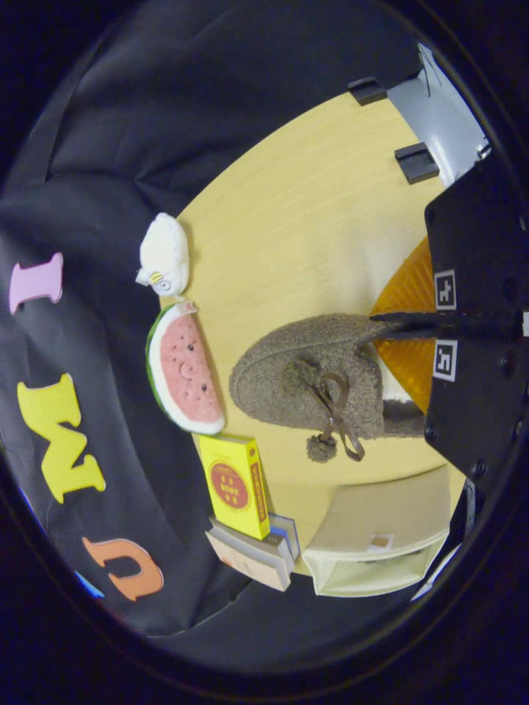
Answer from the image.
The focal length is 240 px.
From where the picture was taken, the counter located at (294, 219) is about 0.342 metres away.
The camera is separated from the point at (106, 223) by 0.547 metres.
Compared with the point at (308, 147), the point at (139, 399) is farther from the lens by 0.348 metres.
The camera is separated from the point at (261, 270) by 0.404 metres.
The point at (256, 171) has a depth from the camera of 0.364 metres.
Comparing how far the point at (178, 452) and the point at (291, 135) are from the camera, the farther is the point at (178, 452).
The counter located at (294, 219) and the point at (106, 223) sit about 0.763 metres from each other.
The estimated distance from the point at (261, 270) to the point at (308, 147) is 0.251 metres.
